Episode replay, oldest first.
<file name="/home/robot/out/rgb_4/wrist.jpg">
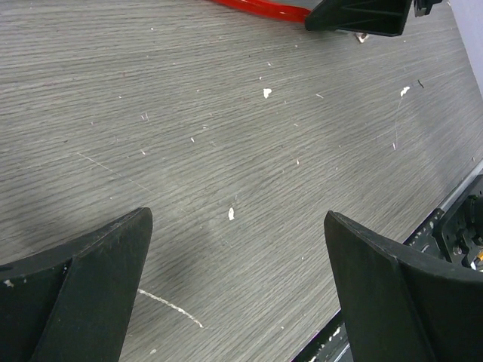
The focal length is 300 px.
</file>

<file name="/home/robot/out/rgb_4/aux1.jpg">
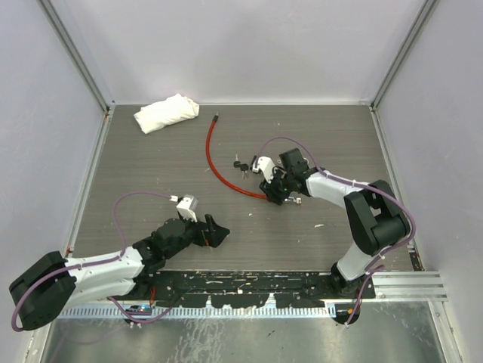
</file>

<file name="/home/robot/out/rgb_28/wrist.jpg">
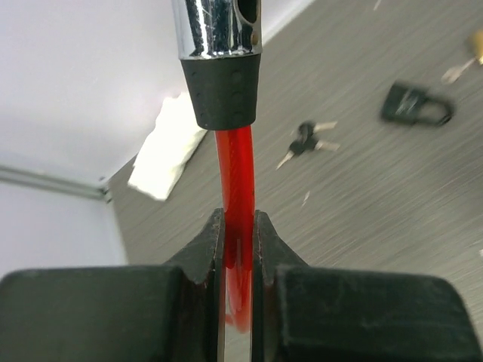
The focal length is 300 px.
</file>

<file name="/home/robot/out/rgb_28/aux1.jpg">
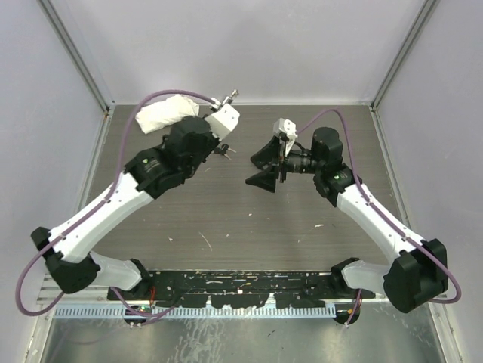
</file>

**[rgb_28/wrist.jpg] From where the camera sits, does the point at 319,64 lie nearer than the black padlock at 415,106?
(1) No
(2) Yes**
1

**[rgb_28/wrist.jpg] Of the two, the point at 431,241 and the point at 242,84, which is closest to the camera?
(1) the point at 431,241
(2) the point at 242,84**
2

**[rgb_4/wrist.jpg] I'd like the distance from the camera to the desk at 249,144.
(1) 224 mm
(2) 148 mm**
1

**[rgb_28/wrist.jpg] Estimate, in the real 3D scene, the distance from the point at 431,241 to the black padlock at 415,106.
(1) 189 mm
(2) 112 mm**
1

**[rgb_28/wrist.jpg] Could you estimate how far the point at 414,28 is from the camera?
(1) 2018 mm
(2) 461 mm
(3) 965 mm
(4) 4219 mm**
2

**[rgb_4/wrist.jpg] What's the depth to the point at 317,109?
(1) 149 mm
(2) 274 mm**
2

